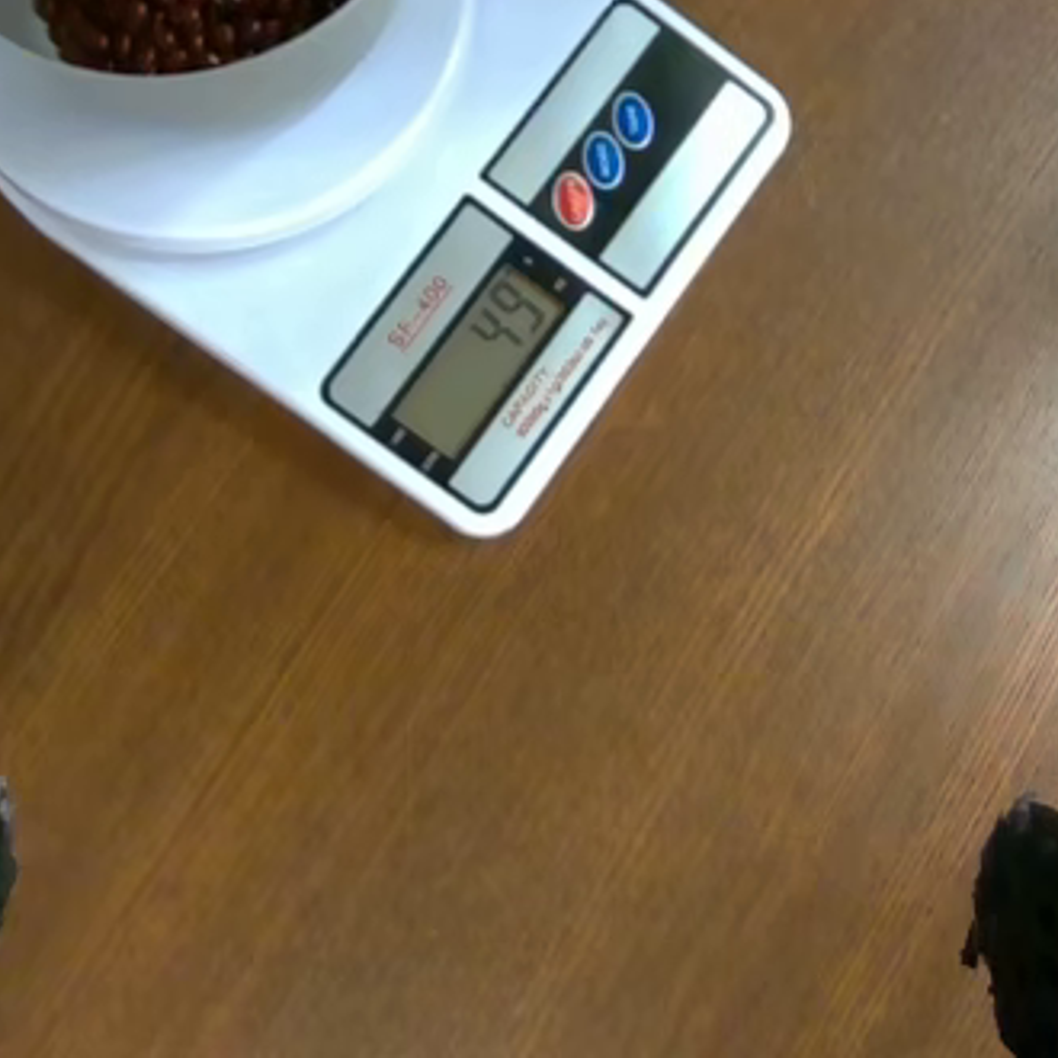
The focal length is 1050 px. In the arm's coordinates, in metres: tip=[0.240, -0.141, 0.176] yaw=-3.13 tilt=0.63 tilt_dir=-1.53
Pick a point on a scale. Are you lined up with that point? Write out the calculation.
Scale: pixel (421, 242)
Going straight down, the gripper lands at: (521, 729)
Offset right in the image ≈ -0.028 m
Offset up in the image ≈ 0.128 m
Image right, in the arm's axes = (cos(yaw), sin(yaw)) = (cos(-3.13), sin(-3.13)) = (-1.000, -0.012)
Image up, in the arm's axes = (-sin(yaw), cos(yaw)) = (0.012, -1.000)
Move = offset right × image right + offset up × image up = -0.028 × (-1.000, -0.012) + 0.128 × (0.012, -1.000) = (0.030, -0.128) m
New position = tip + move = (0.240, -0.141) + (0.030, -0.128) = (0.270, -0.269) m
Distance to move = √(0.030² + (-0.128)²) = 0.131 m
Lined up (within 0.02 m)? 0.131 ≥ 0.02, so no
